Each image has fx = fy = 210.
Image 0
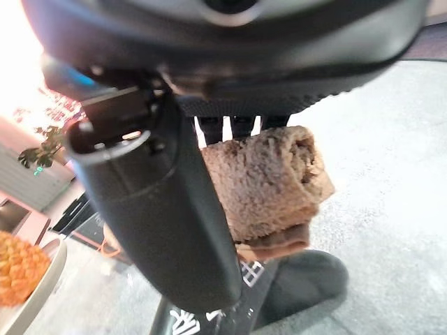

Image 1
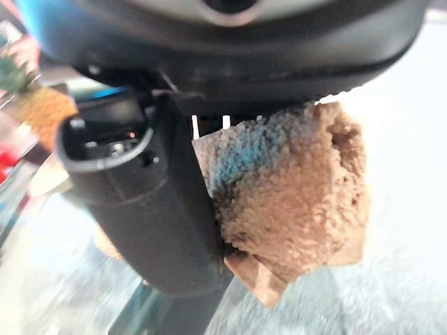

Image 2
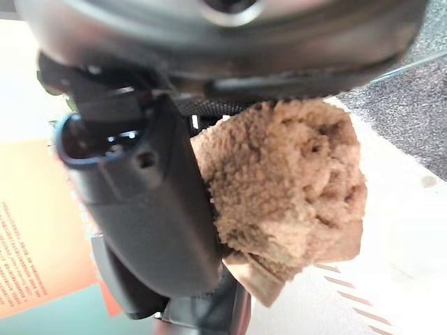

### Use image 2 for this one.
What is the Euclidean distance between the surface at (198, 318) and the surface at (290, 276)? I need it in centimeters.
Estimated: 7.8 cm.

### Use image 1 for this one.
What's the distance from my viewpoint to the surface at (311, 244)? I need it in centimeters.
Roughly 6.6 cm from the viewpoint.

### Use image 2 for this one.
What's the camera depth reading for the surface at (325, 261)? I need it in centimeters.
The surface at (325, 261) sits about 7.5 cm away.

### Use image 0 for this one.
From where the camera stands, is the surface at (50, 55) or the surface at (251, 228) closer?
The surface at (50, 55), I think.

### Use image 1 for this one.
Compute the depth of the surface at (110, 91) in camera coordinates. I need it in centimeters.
The depth is 4.9 cm.

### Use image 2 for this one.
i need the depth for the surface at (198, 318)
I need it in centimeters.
Estimated at 12.6 cm.

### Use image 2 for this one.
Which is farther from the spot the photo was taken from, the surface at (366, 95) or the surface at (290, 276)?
Farther: the surface at (366, 95)

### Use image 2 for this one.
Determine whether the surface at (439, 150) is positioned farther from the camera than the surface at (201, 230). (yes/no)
yes

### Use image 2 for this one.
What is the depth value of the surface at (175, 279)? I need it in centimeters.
7.0 cm.

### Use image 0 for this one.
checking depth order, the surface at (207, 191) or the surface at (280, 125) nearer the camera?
The closer one is the surface at (207, 191).

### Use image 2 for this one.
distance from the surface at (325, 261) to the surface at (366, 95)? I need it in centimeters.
They're about 58.8 cm apart.

